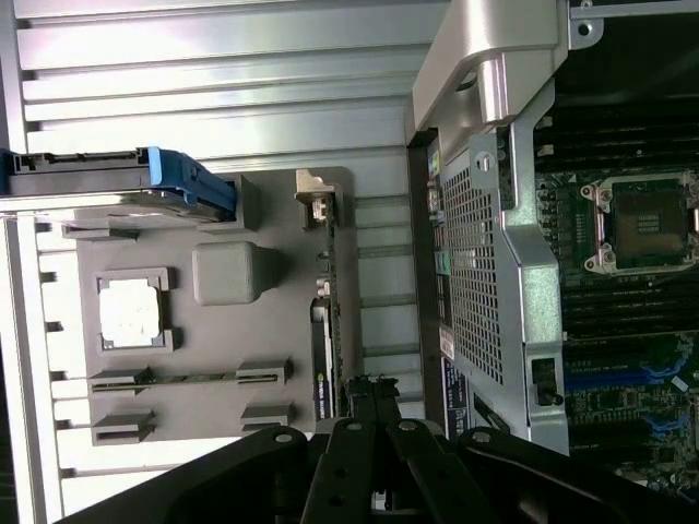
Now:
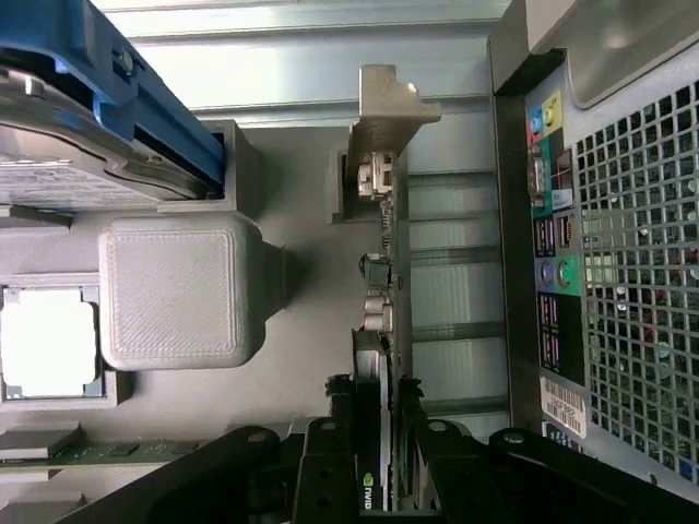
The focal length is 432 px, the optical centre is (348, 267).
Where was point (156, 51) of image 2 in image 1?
[187, 118]
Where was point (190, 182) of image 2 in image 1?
[216, 213]
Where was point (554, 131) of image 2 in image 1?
[437, 173]
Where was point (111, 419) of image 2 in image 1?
[168, 361]
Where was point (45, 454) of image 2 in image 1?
[132, 380]
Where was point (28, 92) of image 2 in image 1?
[162, 196]
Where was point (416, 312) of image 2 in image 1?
[363, 288]
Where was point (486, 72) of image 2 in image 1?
[403, 131]
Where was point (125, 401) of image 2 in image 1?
[177, 348]
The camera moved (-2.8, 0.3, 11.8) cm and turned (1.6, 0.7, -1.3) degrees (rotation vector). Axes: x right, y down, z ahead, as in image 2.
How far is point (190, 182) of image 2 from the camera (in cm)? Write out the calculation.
Match in image 1: (216, 213)
Lens distortion: small
With the camera's turn undone = (216, 213) rotated by (-1.6, -0.7, 1.3) degrees = (212, 222)
Disparity in y = 222 - 182 = 40 px
Pixels from centre = 222 - 267 = -45 px
Depth = (focal length × move down - pixels from centre × move ahead) / disparity = (432 × 0.3 - (-45) × 11.8) / 40 = (129.6 - (-531)) / 40 = 660.6 / 40 = 16.5 cm
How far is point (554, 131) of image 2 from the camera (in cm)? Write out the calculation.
Match in image 1: (437, 173)
Lens distortion: small
With the camera's turn undone = (437, 173) rotated by (-1.6, -0.7, 1.3) degrees = (433, 188)
Disparity in x = 433 - 554 = -121 px
Pixels from centre = 433 - 348 = 85 px
Depth = (focal length × move right - pixels from centre × move ahead) / disparity = (432 × (-2.8) - 85 × 11.8) / (-121) = (-1209.6 - 1003) / (-121) = -2212.6 / (-121) = 18.3 cm
